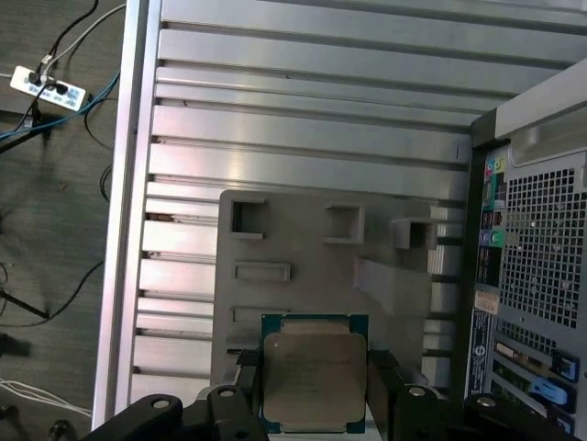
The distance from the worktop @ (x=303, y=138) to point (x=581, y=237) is 24.9 cm.
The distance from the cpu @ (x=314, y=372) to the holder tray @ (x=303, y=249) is 22.9 cm.
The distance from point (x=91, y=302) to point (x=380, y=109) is 116.5 cm.
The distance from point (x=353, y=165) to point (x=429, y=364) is 22.5 cm.
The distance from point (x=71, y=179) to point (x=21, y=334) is 53.5 cm.
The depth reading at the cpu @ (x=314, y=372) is 14.4 cm.
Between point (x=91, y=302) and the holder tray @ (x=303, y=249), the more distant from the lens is point (x=91, y=302).
